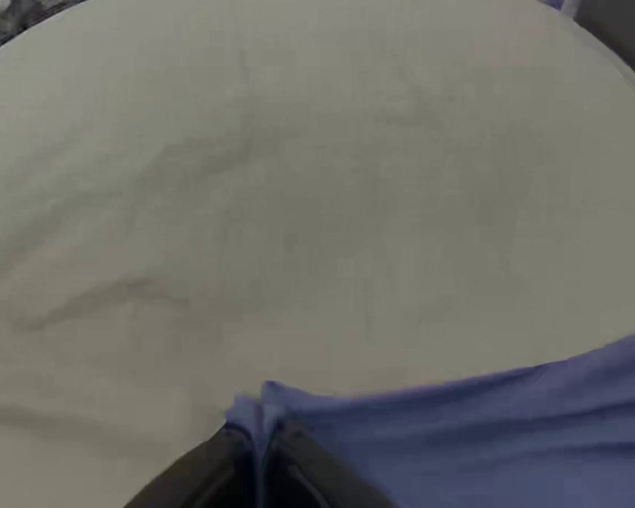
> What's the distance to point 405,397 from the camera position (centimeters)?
12.2 centimeters
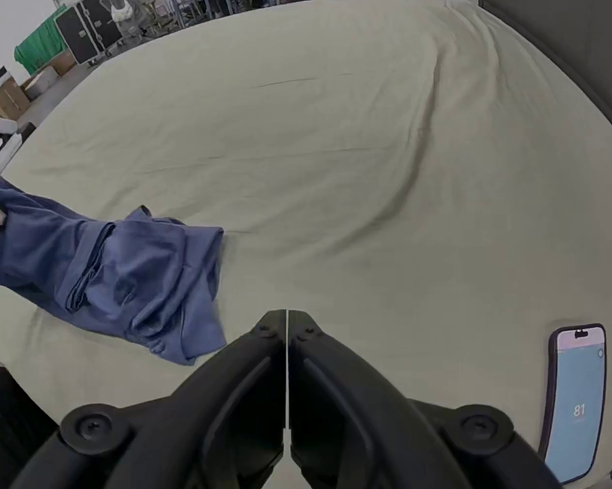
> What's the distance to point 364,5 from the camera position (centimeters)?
73.1 centimeters
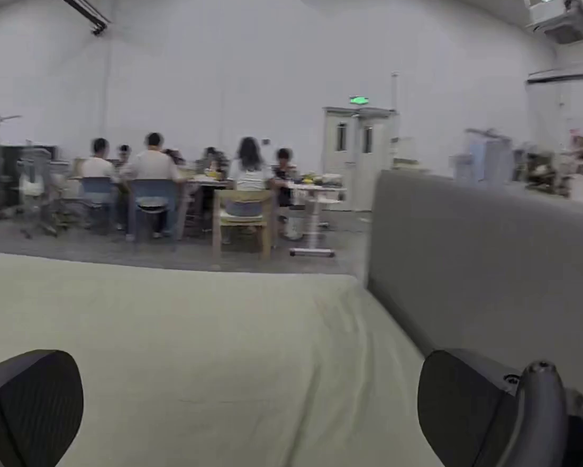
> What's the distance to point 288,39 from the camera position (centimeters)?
532.9 centimeters
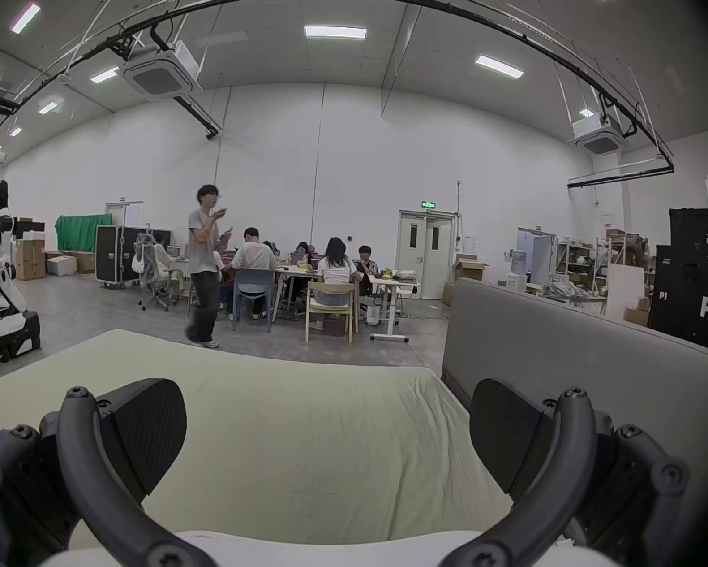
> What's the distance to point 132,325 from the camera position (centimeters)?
234.0 centimeters
